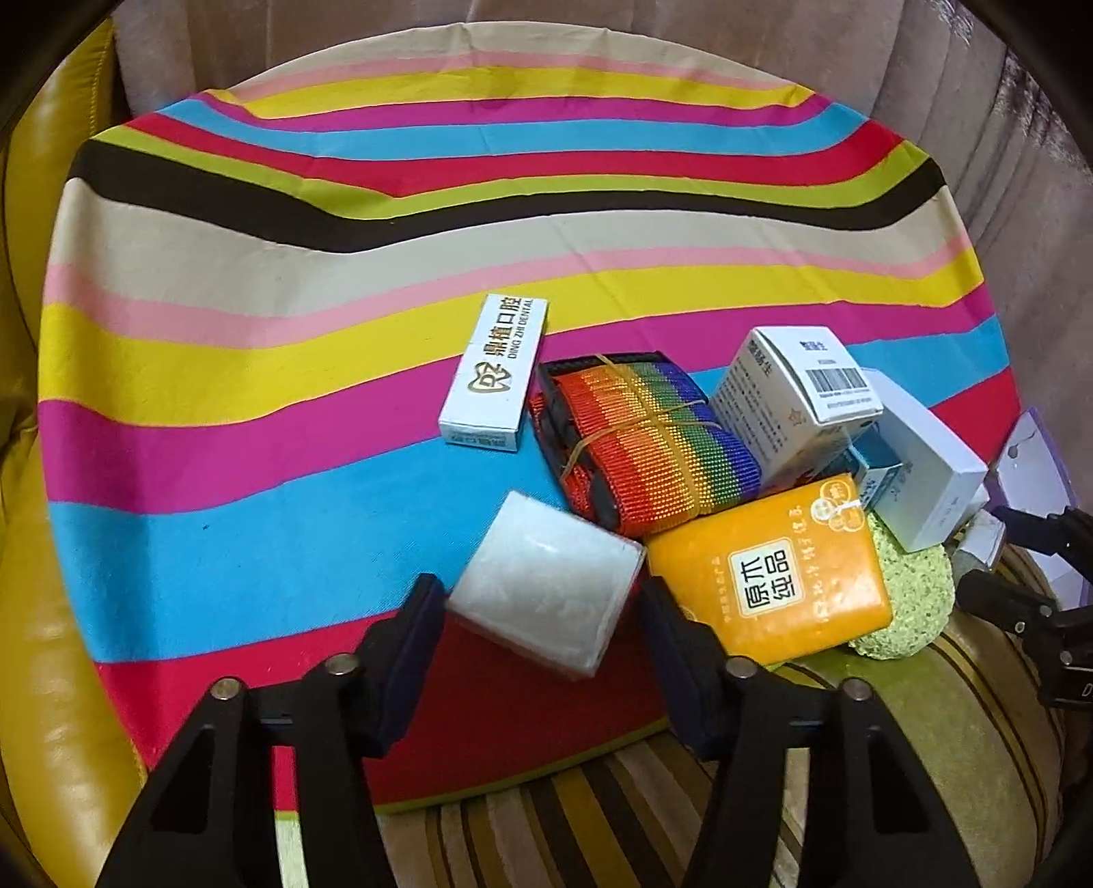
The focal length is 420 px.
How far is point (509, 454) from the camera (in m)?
0.166
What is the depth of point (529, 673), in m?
0.126
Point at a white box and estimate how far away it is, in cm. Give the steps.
Pixel: (544, 587)
Edges: (474, 553), (619, 615)
Size in pixels = √((619 − 474)² + (615 − 553)²) = 158 px
Actual size ≈ 4.2 cm
Depth = focal length × actual size / size in pixels = 420 × 4.2 / 158 = 11.2 cm
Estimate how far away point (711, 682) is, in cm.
7.2
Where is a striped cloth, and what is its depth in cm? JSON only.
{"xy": [274, 260], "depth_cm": 19.8}
